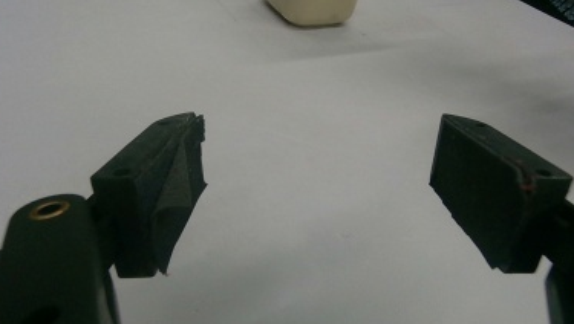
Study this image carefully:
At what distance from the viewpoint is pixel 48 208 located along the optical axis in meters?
0.072

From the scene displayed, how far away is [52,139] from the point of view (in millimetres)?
181

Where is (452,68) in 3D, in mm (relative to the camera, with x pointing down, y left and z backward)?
(-95, -167, -326)

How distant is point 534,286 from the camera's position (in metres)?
0.169

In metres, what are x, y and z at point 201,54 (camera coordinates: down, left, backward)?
(-0.085, 0.067, -0.262)

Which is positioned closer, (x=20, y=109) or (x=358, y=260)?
(x=358, y=260)

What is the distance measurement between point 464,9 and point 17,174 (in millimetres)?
531

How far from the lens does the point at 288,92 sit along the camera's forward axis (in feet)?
0.813

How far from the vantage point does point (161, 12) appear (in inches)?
11.72

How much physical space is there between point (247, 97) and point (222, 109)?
23 millimetres

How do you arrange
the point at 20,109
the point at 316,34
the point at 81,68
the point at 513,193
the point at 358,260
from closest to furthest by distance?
the point at 513,193 < the point at 358,260 < the point at 20,109 < the point at 81,68 < the point at 316,34

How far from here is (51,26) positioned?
0.253 metres

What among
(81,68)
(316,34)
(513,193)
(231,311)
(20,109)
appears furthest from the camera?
(316,34)

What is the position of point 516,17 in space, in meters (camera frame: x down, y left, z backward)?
(-0.219, -0.348, -0.480)

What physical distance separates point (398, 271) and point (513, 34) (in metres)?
0.427

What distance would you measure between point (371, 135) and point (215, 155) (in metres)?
0.108

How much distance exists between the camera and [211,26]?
0.970 feet

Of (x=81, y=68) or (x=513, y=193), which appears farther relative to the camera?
(x=81, y=68)

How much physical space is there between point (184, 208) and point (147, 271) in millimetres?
18

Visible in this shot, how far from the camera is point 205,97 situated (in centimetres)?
22.8

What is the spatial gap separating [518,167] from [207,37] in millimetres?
263

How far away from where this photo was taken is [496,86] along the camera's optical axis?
31.6 cm

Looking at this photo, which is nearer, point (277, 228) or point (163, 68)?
point (277, 228)
